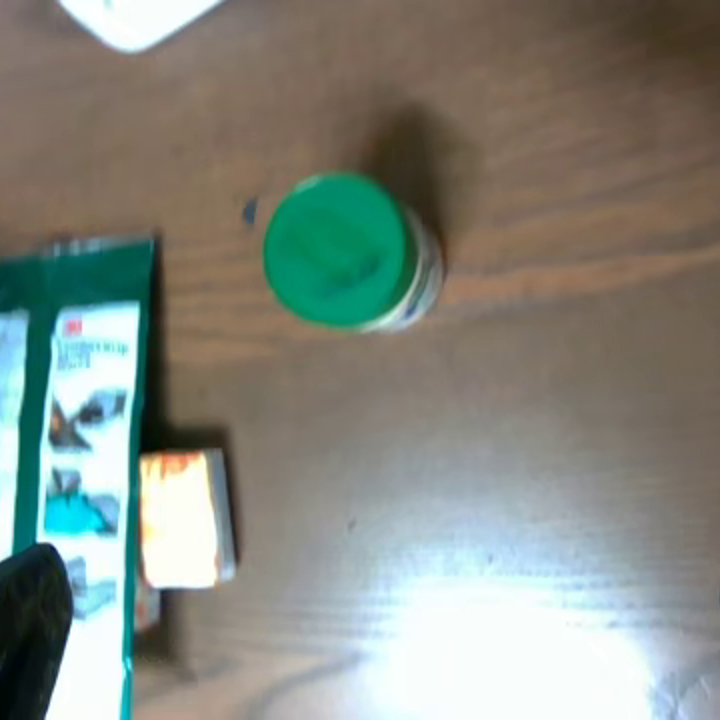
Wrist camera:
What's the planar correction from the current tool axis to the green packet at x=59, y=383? Shift 7.8 in to the left and 4.1 in down.
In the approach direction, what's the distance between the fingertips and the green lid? Roughly 7.8 in.
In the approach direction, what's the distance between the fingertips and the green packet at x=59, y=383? Roughly 10.8 in.
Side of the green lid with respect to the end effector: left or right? That's left.
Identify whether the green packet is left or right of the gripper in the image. My answer: left.
